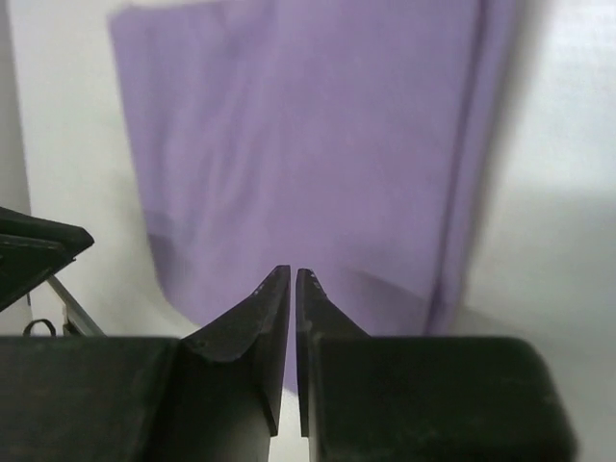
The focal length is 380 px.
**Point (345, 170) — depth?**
20.3 cm

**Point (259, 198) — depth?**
25.1 cm

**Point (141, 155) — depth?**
35.0 cm

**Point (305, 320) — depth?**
9.3 cm

